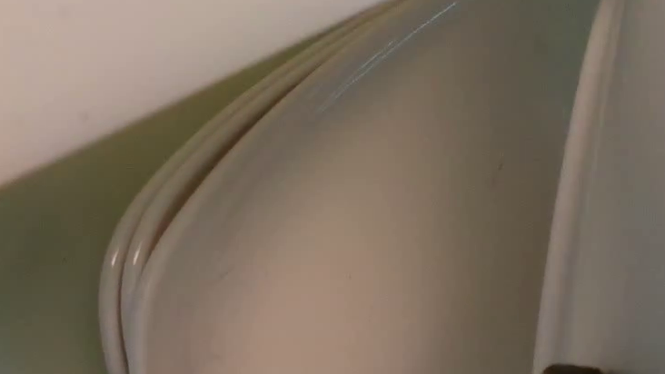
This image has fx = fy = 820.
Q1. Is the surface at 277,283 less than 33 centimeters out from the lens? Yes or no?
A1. Yes

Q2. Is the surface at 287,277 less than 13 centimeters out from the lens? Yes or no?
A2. No

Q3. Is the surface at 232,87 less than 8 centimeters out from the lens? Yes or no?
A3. No

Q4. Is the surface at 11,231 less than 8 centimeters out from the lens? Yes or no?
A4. No

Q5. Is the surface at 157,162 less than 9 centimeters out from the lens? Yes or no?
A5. No

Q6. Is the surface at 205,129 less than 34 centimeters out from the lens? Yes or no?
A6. Yes

